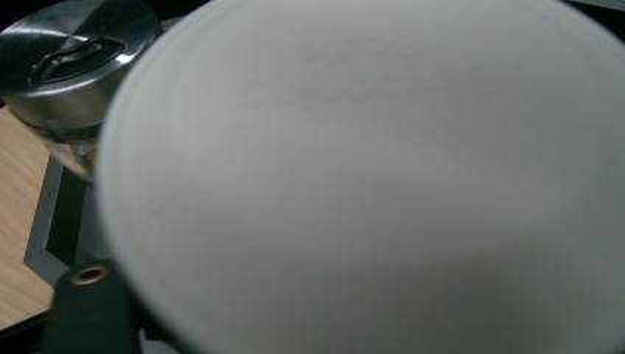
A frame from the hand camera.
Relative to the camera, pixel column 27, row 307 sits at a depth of 29 centimeters.
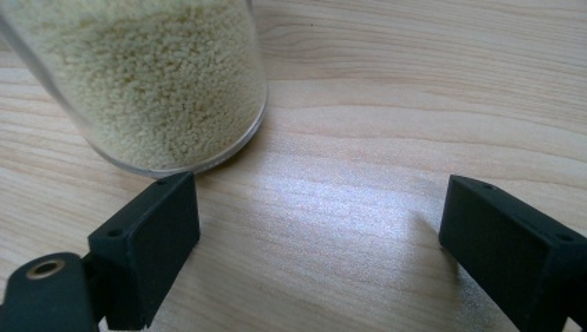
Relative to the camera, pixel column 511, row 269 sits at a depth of 5 centimeters.
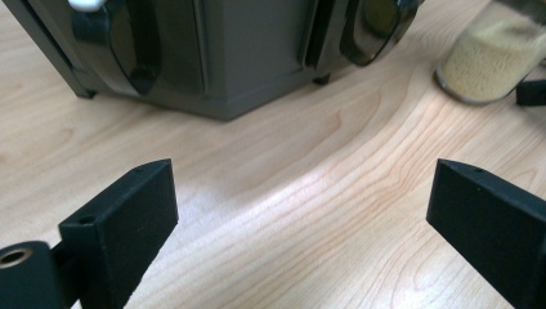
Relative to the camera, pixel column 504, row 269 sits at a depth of 7 centimeters.
